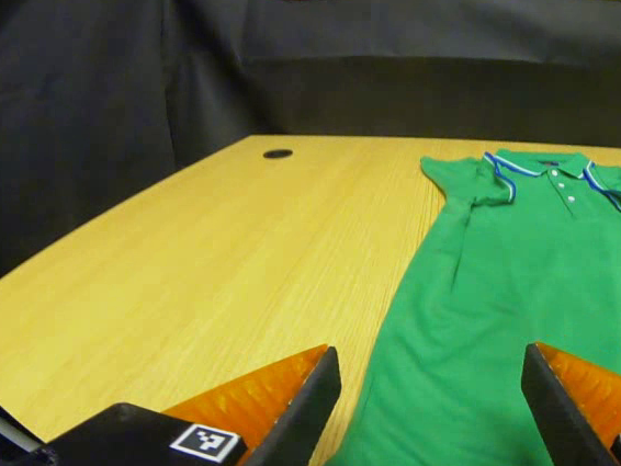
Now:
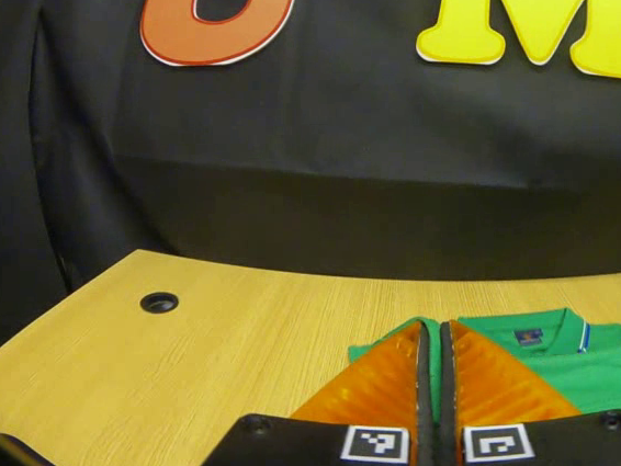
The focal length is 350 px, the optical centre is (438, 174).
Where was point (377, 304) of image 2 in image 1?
[440, 147]
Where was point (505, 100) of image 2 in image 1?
[523, 8]
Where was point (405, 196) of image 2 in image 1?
[459, 72]
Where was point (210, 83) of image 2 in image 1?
[318, 7]
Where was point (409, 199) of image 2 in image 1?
[462, 74]
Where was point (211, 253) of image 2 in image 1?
[317, 125]
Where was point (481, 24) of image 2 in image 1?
out of view
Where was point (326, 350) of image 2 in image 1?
[406, 159]
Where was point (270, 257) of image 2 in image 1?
[363, 121]
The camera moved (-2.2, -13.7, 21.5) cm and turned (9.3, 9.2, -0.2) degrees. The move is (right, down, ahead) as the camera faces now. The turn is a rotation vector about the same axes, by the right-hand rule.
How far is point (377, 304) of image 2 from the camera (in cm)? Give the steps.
Match in image 1: (440, 147)
Lens distortion: too large to triangulate
Depth ~ 39.1 cm
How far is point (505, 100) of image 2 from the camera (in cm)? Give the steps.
Match in image 1: (523, 8)
Lens distortion: too large to triangulate
Depth ~ 39.1 cm
